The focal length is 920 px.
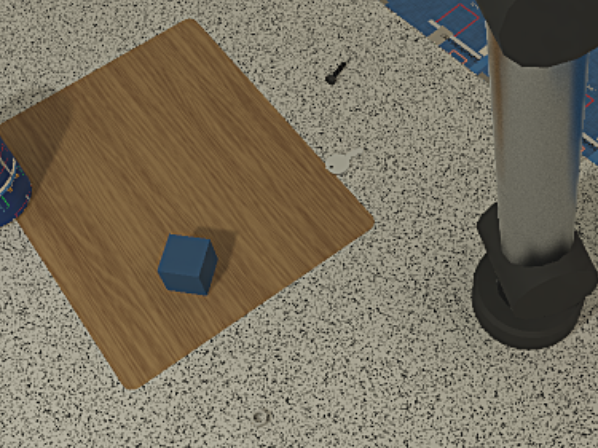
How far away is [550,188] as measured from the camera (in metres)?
0.59

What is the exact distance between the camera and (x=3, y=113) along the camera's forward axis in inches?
38.71

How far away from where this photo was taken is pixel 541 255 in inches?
26.35

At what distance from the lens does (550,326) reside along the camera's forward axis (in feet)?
2.48

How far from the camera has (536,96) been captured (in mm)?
498

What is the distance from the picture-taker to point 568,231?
0.66 meters

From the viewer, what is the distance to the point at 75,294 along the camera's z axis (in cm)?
86.4

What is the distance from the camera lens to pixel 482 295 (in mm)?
776

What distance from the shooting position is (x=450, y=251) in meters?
0.84
